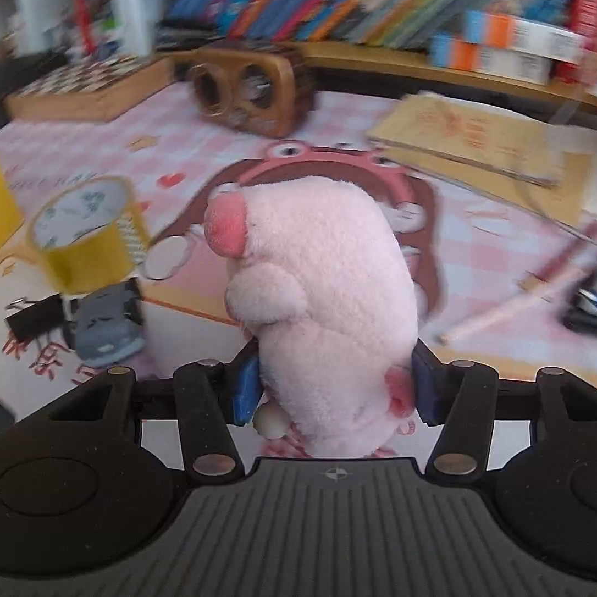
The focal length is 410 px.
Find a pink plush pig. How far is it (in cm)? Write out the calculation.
Position in the image: (327, 289)
Edge pixels: (252, 335), (416, 291)
Size in the image = sqrt((416 - 252)**2 + (335 - 291)**2) = 170 px
True size ~ 4.8 cm
Depth = focal length * true size / size in the image = 410 * 4.8 / 170 = 11.6 cm
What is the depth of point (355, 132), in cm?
40.8
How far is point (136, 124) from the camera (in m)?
0.445
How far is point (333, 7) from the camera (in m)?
0.509
